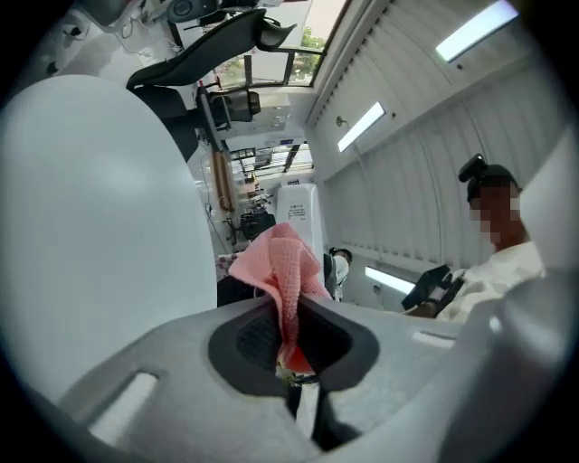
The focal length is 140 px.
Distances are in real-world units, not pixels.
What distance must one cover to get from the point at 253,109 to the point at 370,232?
2.85m

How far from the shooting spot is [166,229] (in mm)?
196

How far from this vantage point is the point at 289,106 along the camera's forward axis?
2.21 metres

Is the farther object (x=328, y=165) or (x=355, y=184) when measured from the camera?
(x=328, y=165)

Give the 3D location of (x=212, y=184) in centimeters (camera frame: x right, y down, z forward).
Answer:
(-138.7, -79.6, 224.3)

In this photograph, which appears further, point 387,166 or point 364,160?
point 364,160

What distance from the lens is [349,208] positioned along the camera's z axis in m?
2.90

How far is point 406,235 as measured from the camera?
169.1cm

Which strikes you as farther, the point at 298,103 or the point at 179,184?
the point at 298,103

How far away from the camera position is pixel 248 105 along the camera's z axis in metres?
1.45

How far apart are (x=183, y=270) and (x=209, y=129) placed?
0.48m

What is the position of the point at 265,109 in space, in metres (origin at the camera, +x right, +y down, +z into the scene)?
(-0.452, -2.339, 2.175)

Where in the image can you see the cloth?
(281,271)

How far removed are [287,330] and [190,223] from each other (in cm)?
32.0

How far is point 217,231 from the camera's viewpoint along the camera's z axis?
2.12 m

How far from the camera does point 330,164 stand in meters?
3.07

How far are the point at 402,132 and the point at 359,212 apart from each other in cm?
163.6

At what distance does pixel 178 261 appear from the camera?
0.713ft
